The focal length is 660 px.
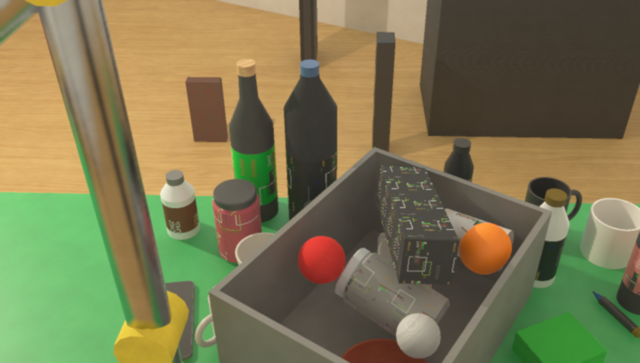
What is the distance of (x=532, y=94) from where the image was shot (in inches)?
107.45

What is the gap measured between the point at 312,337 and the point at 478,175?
5.889 ft

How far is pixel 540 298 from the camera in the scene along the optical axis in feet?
3.42

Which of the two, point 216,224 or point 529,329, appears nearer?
point 529,329

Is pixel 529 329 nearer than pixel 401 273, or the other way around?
pixel 401 273

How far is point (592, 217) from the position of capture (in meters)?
1.08

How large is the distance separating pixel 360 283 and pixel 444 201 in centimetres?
22.7

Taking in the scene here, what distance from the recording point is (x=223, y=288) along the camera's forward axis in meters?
0.84

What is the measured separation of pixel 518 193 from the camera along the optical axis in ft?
8.33

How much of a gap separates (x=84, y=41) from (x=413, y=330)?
0.52 m

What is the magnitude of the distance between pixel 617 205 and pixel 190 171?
1877 millimetres

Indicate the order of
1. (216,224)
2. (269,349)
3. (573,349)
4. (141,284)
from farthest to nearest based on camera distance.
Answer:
1. (216,224)
2. (573,349)
3. (269,349)
4. (141,284)

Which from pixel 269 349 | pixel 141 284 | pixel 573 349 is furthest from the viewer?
pixel 573 349

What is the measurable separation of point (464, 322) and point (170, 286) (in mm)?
467

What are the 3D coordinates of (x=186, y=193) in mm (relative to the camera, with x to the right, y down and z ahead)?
(-229, 20, 1122)

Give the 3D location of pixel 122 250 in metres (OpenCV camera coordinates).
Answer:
(-0.208, 0.073, 0.692)

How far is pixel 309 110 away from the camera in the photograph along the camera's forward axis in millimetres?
1032

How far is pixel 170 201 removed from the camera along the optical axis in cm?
111.6

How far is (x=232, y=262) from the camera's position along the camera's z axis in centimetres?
110.7

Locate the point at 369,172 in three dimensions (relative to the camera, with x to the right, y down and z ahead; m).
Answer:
(0.082, -0.016, 1.084)

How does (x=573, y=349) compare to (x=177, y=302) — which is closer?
(x=177, y=302)

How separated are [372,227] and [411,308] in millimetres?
304

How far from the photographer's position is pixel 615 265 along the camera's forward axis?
1.09 meters
